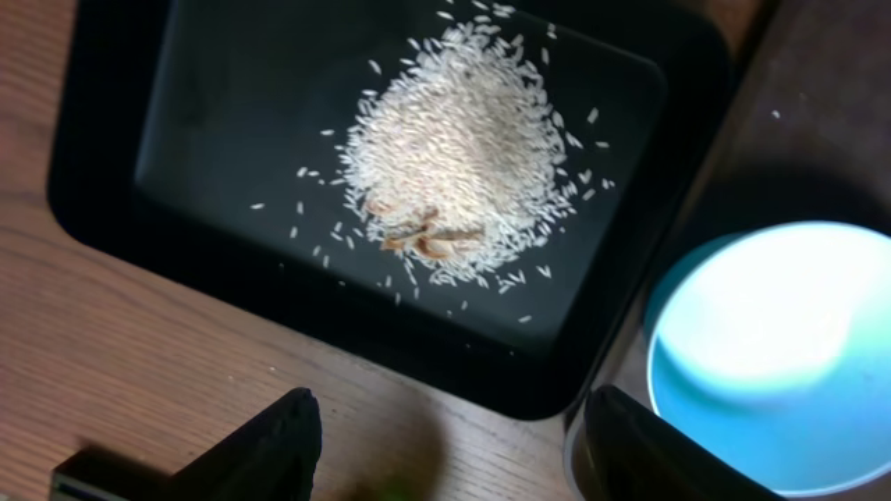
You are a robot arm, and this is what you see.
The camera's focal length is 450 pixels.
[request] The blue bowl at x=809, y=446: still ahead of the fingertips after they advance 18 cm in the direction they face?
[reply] nope
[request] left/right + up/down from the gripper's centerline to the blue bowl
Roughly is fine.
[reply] right: 17 cm / down: 11 cm
